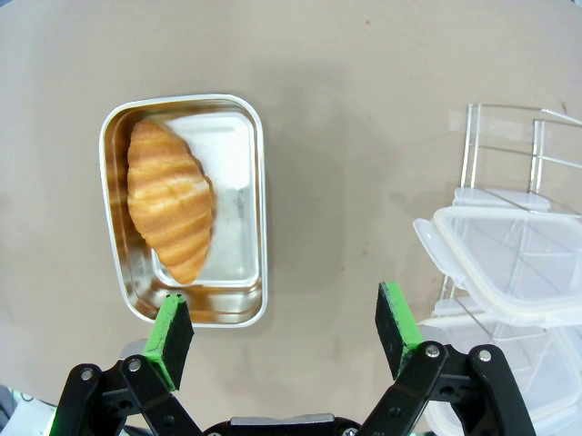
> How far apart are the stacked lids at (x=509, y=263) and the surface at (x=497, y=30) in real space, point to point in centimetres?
It's about 24.6cm.
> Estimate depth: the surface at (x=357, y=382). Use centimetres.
33.7cm, roughly.
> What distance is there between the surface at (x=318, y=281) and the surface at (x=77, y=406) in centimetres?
Looks like 25.4cm.
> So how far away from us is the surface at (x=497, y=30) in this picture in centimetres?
It's roughly 24.6cm from the lens.
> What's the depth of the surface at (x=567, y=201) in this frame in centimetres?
It's roughly 28.6cm from the lens.
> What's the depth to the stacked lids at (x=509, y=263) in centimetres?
30.3cm, roughly.
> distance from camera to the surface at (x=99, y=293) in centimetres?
The depth is 32.0cm.
